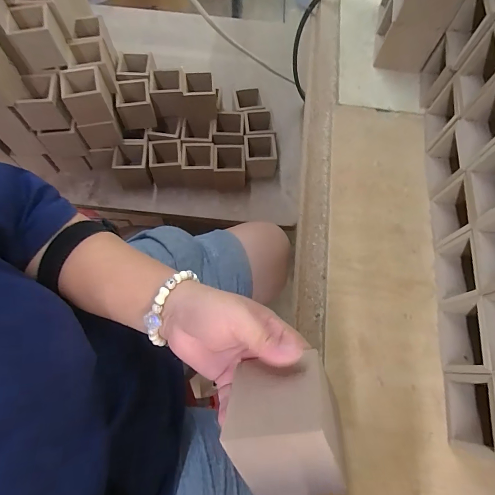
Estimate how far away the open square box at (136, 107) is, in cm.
62.9
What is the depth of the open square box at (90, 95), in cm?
55.0
